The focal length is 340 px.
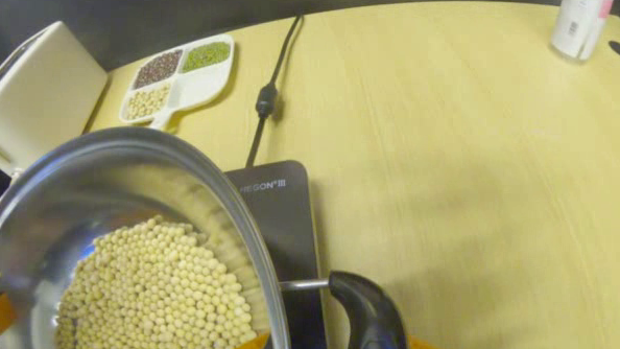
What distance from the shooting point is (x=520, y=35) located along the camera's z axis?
37.0 cm

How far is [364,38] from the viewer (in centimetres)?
40.4

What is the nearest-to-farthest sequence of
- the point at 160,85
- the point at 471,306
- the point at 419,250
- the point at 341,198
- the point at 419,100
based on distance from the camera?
the point at 471,306
the point at 419,250
the point at 341,198
the point at 419,100
the point at 160,85

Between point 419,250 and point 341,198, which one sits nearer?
point 419,250

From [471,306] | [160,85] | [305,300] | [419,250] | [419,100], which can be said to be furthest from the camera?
[160,85]

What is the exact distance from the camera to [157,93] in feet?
1.26

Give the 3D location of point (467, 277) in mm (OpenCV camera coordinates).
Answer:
(118, 86, 221)

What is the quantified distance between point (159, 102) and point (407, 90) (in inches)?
11.33

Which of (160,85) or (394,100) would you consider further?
(160,85)

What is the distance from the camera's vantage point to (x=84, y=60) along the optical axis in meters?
0.37

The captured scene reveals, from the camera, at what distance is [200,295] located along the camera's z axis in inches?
7.09

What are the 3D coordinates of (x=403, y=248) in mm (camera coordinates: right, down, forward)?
(72, 64, 246)

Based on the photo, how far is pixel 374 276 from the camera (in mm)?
239

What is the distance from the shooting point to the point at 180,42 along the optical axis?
1.476 ft

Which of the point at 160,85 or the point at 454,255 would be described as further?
the point at 160,85

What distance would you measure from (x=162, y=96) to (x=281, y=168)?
9.54 inches

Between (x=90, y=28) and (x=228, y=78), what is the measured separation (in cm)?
25.3

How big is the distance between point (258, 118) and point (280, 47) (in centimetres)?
14.7

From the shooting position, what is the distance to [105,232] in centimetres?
21.4

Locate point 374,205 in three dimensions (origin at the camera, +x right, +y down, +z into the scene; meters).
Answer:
(0.053, 0.029, 0.271)

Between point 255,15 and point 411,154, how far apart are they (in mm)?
344

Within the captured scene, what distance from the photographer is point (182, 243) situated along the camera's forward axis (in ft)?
0.66

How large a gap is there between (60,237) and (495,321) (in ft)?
1.10
